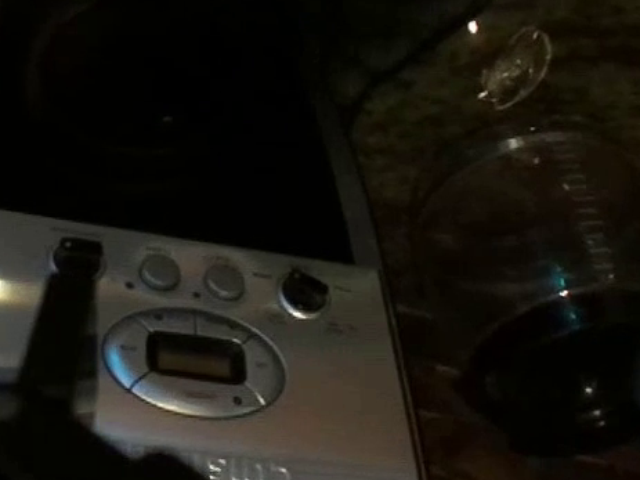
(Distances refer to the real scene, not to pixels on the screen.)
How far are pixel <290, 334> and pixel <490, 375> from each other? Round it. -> around 12 inches
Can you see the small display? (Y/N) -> Y
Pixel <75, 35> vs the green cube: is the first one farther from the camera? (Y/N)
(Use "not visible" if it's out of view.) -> not visible
